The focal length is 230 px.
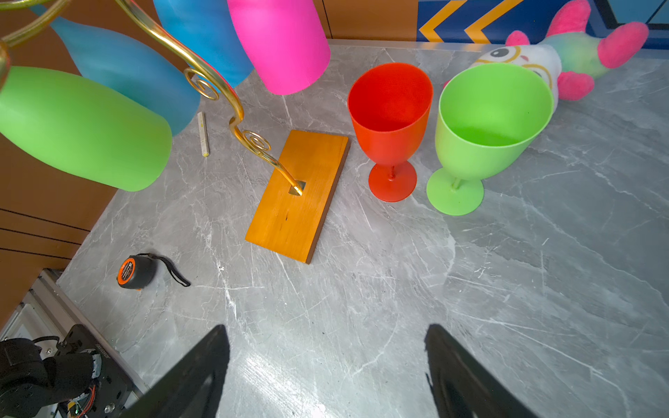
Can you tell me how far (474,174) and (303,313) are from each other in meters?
0.277

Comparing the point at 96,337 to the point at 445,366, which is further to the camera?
the point at 96,337

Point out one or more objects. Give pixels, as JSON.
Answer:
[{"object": "wine glass rack", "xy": [296, 202]}, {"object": "green wine glass", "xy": [83, 126]}]

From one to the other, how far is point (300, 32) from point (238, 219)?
321mm

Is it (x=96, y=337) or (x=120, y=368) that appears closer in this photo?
(x=120, y=368)

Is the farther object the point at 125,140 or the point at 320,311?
the point at 320,311

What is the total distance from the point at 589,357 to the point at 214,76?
0.447 m

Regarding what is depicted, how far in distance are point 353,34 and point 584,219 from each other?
53.0cm

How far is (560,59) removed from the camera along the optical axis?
0.302 m

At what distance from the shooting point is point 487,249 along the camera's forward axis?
1.001 feet

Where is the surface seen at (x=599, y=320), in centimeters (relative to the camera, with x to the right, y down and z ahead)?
(29.3, 11.9, 25.2)

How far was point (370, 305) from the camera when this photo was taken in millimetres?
322

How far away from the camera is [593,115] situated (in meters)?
0.325

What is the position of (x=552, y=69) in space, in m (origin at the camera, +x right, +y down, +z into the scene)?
(0.284, -0.157, 0.295)

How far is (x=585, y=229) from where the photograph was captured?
28.3cm

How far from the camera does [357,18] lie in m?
0.511

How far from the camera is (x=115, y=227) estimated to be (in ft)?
1.741

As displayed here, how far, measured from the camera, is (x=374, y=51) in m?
0.493
